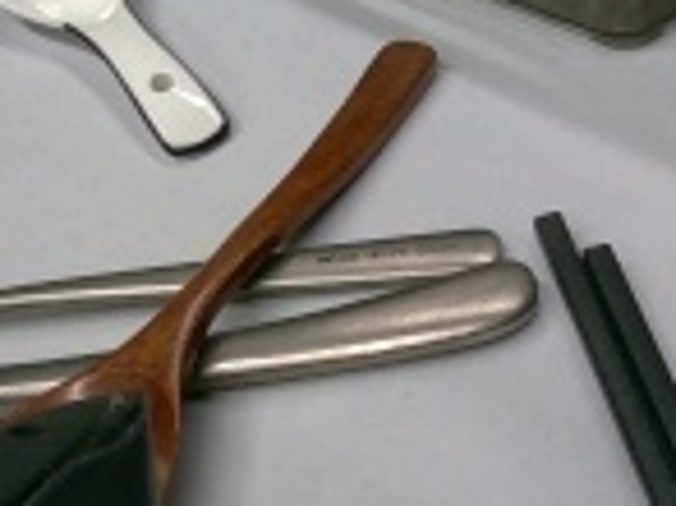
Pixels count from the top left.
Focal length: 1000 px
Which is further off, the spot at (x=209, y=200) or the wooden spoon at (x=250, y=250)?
the spot at (x=209, y=200)
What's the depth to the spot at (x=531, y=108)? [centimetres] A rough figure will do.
around 24 centimetres
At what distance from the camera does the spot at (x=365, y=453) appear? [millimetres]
around 179 millimetres
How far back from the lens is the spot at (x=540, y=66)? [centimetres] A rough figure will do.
around 25 centimetres
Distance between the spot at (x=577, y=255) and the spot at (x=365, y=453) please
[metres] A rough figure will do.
around 0.06 metres
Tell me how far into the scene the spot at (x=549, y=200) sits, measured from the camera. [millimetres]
around 216 millimetres
